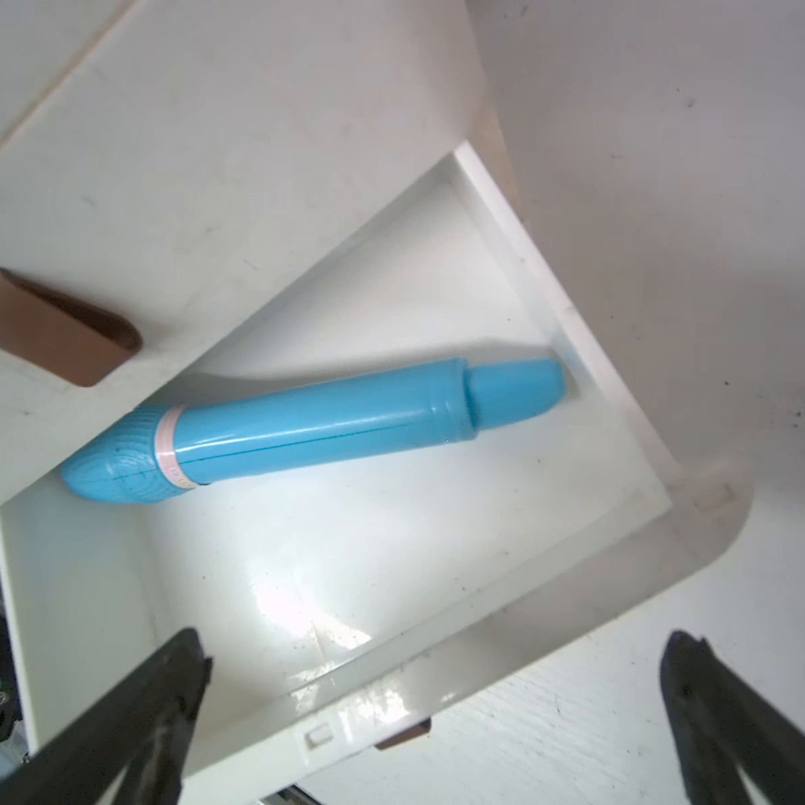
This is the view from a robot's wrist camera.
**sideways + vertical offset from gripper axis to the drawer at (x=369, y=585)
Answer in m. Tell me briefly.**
Go 0.026 m to the left and 0.070 m down.

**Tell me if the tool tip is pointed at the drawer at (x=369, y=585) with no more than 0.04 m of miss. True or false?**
false

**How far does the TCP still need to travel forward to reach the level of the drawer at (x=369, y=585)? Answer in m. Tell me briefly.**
Approximately 0.082 m.

